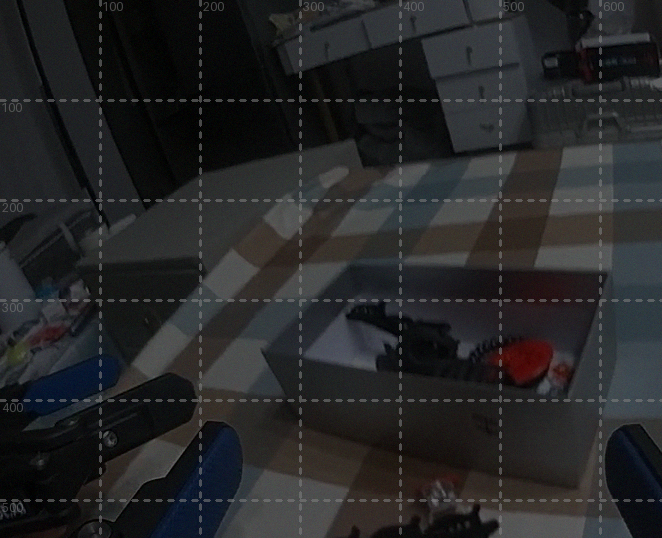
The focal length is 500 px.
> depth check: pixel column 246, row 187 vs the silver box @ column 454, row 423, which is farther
pixel column 246, row 187
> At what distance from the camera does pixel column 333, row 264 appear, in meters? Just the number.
0.517
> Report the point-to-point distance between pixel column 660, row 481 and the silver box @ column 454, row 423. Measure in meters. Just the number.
0.151
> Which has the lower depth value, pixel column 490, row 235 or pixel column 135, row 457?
pixel column 135, row 457
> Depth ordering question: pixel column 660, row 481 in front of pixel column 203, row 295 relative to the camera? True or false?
true
